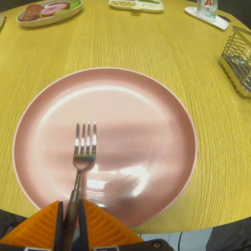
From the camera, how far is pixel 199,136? 20.5 centimetres or so.
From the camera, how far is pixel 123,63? 26.3 centimetres or so.
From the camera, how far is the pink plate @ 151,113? 21.0 centimetres or so.
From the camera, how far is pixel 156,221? 15.8 centimetres or so.
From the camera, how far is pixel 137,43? 29.2 centimetres or so.
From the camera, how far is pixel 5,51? 30.0 centimetres or so.
